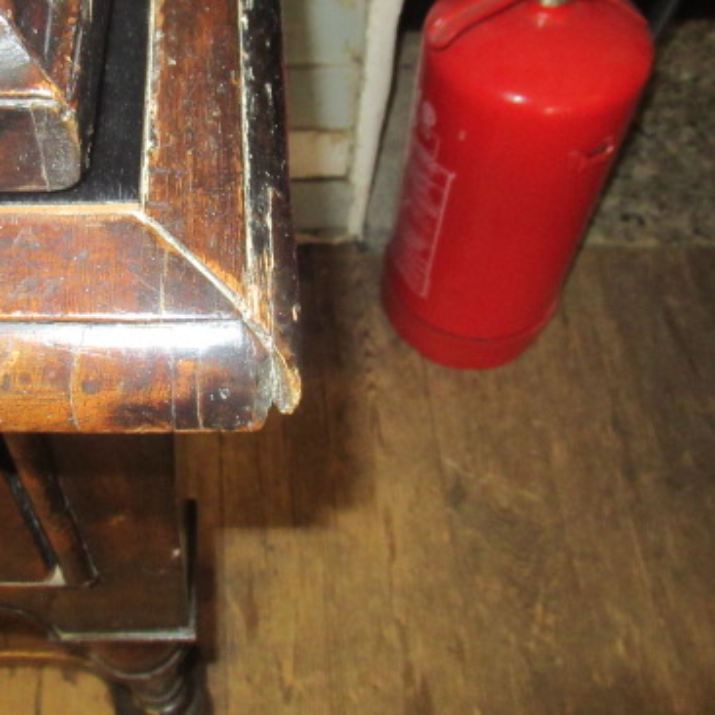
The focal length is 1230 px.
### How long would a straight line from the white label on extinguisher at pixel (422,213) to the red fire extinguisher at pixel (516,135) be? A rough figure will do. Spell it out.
eighteen centimetres

